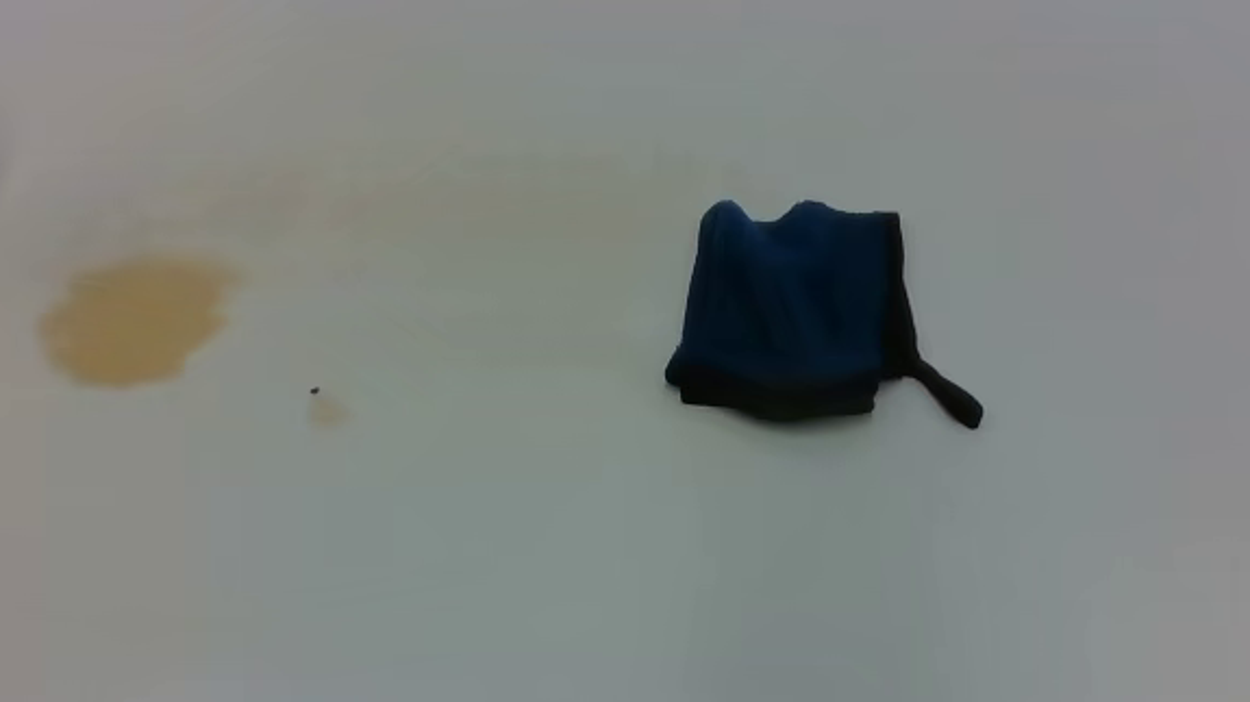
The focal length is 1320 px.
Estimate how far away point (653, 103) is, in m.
0.700
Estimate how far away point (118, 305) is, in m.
0.630
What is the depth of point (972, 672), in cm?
51.2
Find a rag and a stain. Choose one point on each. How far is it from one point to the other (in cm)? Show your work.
Rag: at (792, 309), depth ≈ 59.7 cm
Stain: at (135, 320), depth ≈ 62.5 cm
Gap across the image ≈ 30.4 cm
Depth gap = 62.5 − 59.7 = 2.8 cm
Straight-line distance = √(gap across the image² + depth gap²) = √(30.4² + 2.8²) = 30.5 cm
